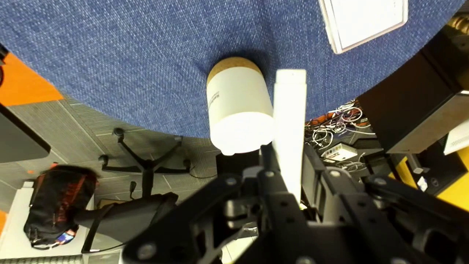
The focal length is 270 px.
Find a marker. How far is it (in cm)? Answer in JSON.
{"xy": [289, 106], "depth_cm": 14.4}
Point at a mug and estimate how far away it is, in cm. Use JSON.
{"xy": [238, 97], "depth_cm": 32.4}
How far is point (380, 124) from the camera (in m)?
1.44
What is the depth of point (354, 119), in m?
1.95
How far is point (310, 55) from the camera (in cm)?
39.1
